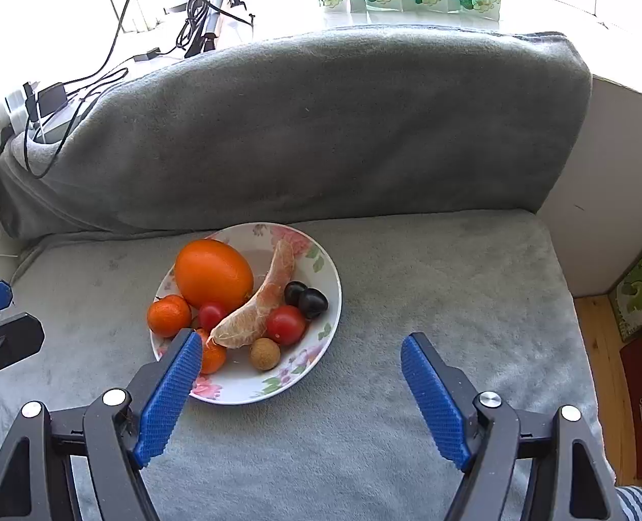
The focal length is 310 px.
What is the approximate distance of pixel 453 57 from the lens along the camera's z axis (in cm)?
18.6

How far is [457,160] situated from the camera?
26.7cm

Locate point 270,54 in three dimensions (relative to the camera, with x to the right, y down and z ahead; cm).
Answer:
(-3.6, -15.8, 20.0)

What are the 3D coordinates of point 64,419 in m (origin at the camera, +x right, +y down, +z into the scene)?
(-0.071, 0.046, 0.057)

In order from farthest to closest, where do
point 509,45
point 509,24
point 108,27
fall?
1. point 108,27
2. point 509,24
3. point 509,45

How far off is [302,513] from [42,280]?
499 mm

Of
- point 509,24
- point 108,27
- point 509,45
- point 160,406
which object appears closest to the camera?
point 160,406

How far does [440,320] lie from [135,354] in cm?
30.2

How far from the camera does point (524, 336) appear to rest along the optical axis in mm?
235

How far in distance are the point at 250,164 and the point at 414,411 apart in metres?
0.263

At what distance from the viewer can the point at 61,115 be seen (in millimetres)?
263

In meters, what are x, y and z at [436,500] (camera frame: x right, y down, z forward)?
(0.089, 0.178, 0.169)

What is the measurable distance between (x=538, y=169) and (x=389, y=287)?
20.0 centimetres

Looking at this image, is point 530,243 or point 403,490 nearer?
point 403,490

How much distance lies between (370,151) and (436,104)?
0.075 metres

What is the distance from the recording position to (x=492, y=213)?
1.037 feet

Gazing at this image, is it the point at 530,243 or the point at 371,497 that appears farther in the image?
the point at 530,243

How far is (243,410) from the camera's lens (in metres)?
0.234

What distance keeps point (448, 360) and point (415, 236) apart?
5.26 inches

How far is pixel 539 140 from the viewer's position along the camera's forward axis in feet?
0.741

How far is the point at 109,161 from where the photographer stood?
10.13 inches

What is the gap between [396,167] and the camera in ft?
0.928

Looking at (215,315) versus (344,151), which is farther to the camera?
(344,151)
